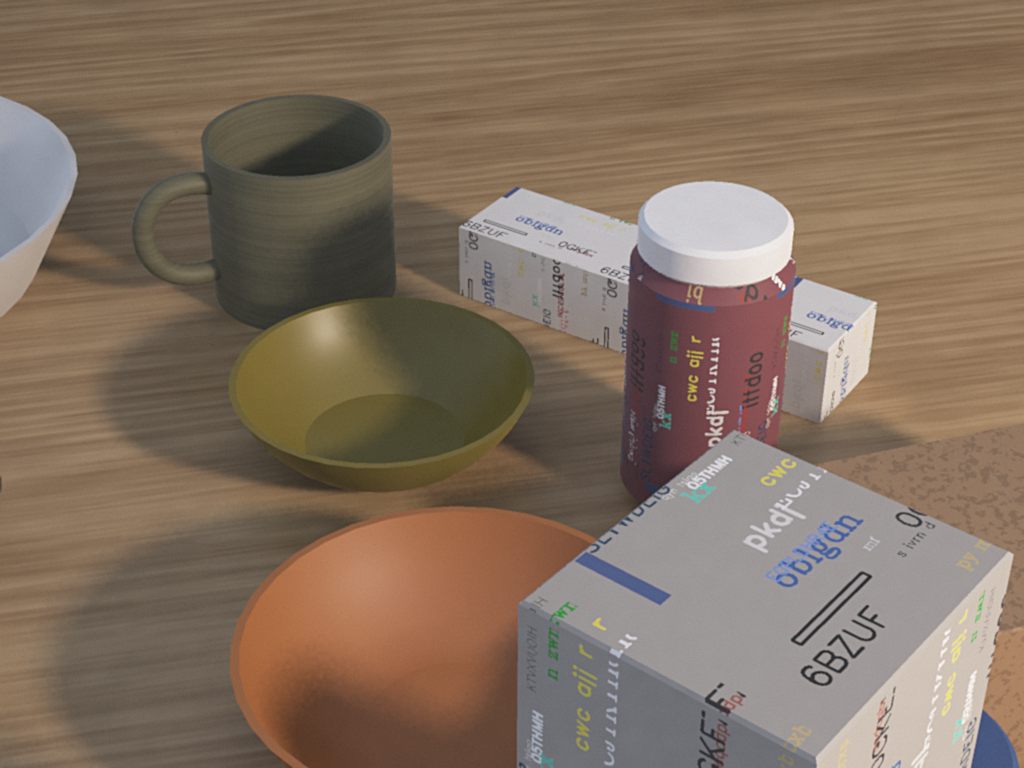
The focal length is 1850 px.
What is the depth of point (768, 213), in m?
0.681
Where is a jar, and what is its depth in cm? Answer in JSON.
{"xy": [704, 327], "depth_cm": 67.1}
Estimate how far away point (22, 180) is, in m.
0.924
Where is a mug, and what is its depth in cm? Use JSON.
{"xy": [286, 219], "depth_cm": 80.7}
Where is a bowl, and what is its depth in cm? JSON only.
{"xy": [381, 391], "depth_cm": 79.4}
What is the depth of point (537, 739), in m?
0.373
